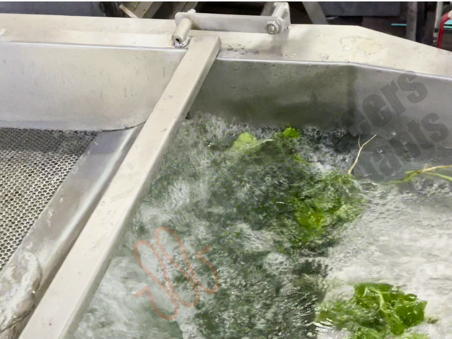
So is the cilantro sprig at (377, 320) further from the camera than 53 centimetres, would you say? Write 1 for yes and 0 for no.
1
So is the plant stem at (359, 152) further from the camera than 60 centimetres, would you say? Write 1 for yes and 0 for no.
1
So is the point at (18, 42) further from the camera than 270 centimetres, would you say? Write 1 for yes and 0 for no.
0
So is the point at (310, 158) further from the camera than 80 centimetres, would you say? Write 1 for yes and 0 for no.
1
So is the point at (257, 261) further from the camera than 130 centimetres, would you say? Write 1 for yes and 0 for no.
0
